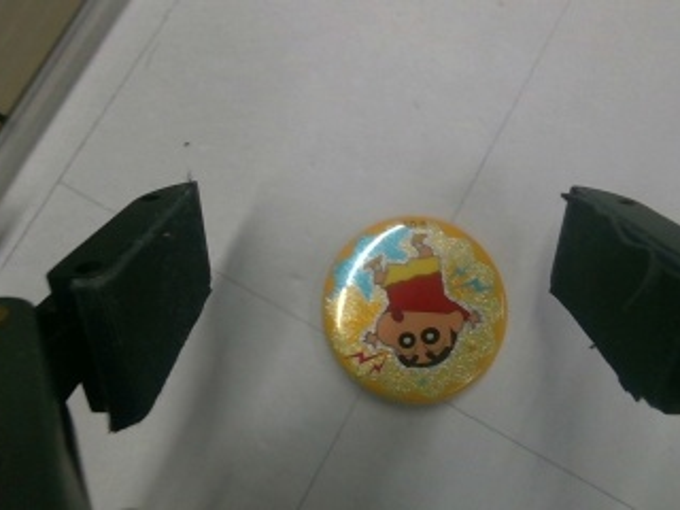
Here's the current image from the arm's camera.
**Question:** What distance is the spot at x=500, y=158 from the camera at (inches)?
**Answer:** 4.7

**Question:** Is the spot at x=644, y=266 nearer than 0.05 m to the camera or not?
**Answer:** nope

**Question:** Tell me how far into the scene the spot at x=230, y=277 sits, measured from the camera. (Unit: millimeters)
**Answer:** 116

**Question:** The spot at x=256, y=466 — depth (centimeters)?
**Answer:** 11.0

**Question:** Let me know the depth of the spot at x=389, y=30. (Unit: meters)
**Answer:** 0.123

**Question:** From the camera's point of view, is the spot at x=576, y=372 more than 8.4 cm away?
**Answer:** yep

